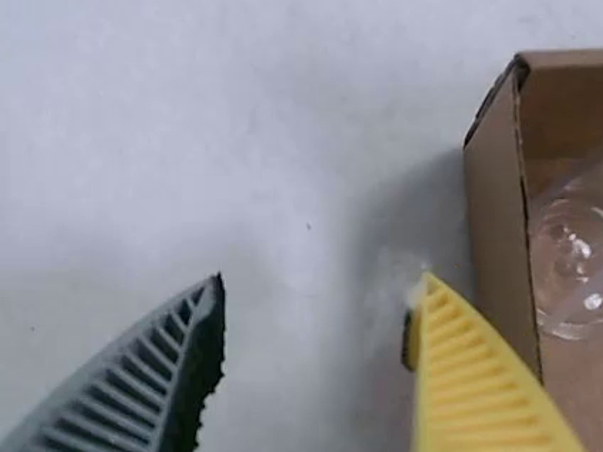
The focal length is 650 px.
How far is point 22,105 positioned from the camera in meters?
0.20

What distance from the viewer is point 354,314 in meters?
0.19

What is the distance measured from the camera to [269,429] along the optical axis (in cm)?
17.9

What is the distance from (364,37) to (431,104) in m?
0.03

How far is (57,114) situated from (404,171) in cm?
10.8

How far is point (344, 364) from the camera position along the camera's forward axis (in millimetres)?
183

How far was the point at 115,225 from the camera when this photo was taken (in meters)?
0.19

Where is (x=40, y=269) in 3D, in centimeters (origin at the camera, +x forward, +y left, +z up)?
(18.5, 7.6, -1.3)

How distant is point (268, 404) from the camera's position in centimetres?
18.0

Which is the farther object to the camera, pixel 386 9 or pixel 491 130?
pixel 386 9

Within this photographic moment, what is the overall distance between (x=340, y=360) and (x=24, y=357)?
0.289 ft

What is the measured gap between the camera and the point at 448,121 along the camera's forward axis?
0.20 m

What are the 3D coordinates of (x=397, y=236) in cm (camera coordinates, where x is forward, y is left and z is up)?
(19.1, -2.8, -0.3)

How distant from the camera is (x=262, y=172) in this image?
194 millimetres

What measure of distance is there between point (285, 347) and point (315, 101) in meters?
0.07

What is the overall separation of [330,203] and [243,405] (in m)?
0.06

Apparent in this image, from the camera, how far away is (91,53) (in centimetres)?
20.0

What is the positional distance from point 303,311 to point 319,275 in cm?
1.1

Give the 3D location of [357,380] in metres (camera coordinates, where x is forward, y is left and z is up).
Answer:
(0.182, -0.015, -0.042)
